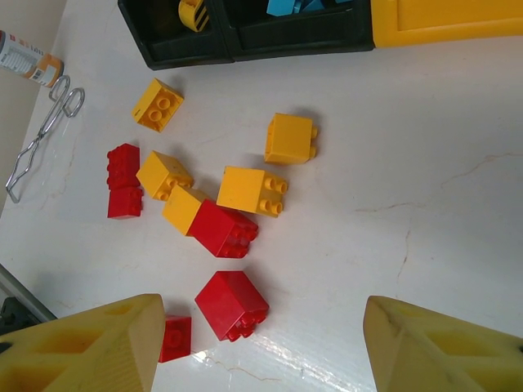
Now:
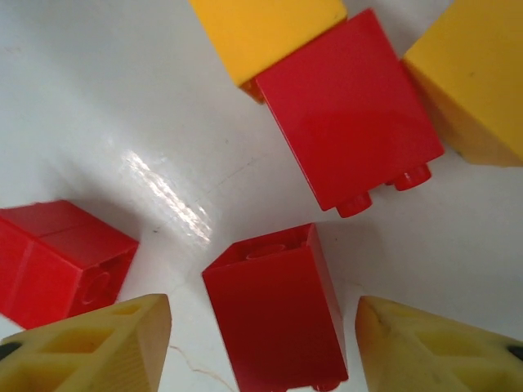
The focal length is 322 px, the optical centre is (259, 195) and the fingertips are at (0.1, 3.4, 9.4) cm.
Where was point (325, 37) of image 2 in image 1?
[198, 212]
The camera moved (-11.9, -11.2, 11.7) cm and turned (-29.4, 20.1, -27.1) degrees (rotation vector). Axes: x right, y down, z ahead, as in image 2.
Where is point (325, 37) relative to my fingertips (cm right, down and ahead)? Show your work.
In image 1: (198, 212)
Lens distortion: small
With the camera's turn undone = (198, 212) rotated by (29.4, -20.1, 27.1) degrees = (94, -46)
Shift in x = 94 − 325 = -231 px
Pixels from centre = 94 − 259 = -165 px
Depth = (focal length × move right − pixels from centre × move ahead) / shift = (322 × (-11.9) − (-165) × 11.7) / (-231) = (-3831.8 − (-1930.5)) / (-231) = -1901.3 / (-231) = 8.2 cm
Right of the camera = (x − centre x) × depth / focal length = (325 − 259) × 8.2 / 322 = 1.7 cm
Down from the camera = (y − centre y) × depth / focal length = (37 − 195) × 8.2 / 322 = -4.0 cm
Offset = (right, down, depth) − fingertips = (1.7, -4.0, 8.2) − (0.1, 3.4, 9.4) = (1.6, -7.4, -1.2) cm
Is that point where the fingertips would close? no
